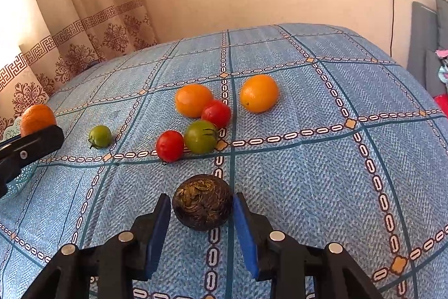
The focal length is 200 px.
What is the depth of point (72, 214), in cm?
16.4
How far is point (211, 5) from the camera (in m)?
0.872
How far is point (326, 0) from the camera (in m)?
0.686
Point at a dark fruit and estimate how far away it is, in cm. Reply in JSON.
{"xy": [202, 207], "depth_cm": 11.2}
